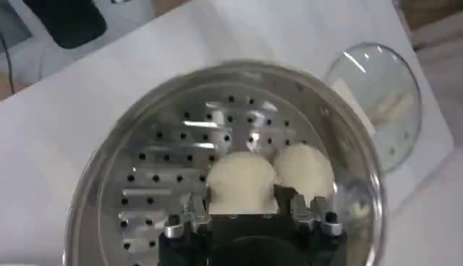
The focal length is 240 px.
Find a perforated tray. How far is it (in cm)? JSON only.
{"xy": [181, 155], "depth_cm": 25.2}
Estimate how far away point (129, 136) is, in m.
0.234
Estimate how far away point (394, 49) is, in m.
0.551
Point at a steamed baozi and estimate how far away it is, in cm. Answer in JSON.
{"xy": [242, 181], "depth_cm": 20.0}
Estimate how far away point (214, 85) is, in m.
0.260
